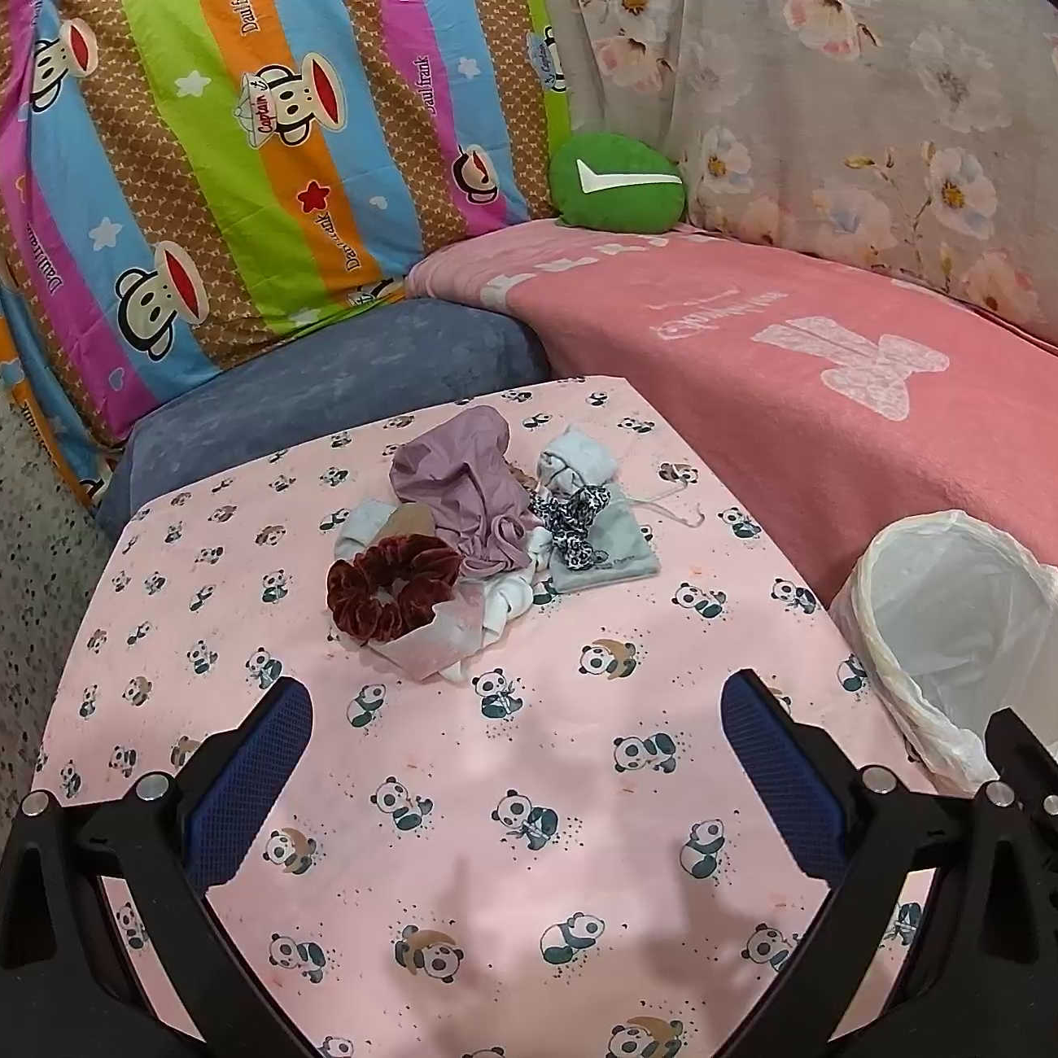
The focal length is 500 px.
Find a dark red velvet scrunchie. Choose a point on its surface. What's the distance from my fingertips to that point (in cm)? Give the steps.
Where the fingertips would meet: pixel (516, 664), depth ≈ 13.1 cm
Dark red velvet scrunchie: pixel (389, 587), depth ≈ 30.9 cm
Forward = object depth - fingertip depth = 30.9 - 13.1 = 17.8 cm
Right of the fingertips ≈ -8.1 cm
Down from the fingertips ≈ -0.1 cm
Distance = √(forward² + right² + down²) = √(17.8² + (-8.1)² + (-0.1)²) = 19.6 cm
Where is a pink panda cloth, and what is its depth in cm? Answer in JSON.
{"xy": [507, 815], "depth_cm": 23.5}
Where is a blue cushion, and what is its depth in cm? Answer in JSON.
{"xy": [344, 383], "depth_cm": 71.1}
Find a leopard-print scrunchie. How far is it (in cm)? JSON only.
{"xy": [572, 522], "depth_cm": 35.1}
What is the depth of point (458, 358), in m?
0.761
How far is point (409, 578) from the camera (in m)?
0.307
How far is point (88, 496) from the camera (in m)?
0.740
